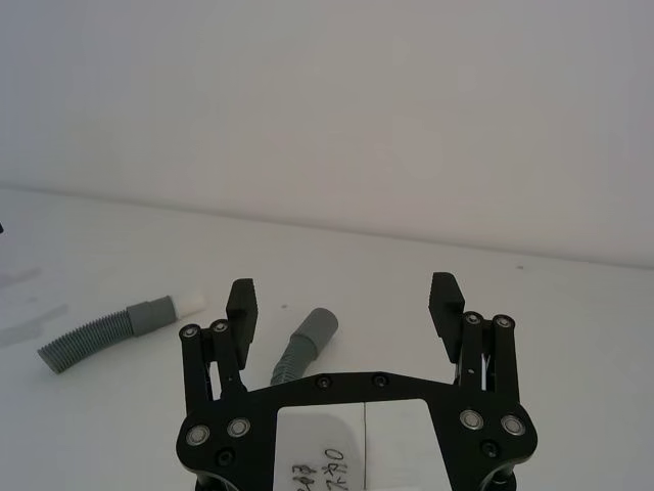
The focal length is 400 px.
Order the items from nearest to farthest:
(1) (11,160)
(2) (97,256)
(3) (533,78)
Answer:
(3) (533,78) < (2) (97,256) < (1) (11,160)

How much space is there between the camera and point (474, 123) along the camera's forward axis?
0.398 metres

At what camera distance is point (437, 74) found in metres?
0.380

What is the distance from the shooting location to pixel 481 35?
35.5 cm

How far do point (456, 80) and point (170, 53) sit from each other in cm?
30.0

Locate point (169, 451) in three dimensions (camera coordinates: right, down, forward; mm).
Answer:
(-109, 140, 270)

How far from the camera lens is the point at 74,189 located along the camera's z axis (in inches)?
22.11

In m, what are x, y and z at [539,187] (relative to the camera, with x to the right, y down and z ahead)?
(0.223, -0.061, 0.424)

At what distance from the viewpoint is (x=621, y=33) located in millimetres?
336

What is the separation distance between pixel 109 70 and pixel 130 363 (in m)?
0.331

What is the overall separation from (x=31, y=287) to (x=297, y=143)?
316 mm

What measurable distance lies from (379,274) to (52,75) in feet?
1.462

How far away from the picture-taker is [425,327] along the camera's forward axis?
1.236 ft

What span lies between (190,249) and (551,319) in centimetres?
39.4

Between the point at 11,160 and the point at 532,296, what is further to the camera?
the point at 11,160

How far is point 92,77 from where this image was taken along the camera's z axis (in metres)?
0.459

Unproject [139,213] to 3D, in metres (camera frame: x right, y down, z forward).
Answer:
(-0.253, -0.043, 0.534)

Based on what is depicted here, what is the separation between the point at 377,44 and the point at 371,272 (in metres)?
0.230

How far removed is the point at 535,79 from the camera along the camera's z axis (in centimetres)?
36.5

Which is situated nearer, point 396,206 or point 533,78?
point 533,78

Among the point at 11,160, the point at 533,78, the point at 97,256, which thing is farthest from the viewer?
the point at 11,160

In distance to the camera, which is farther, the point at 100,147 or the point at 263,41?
the point at 100,147

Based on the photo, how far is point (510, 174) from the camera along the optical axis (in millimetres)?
421
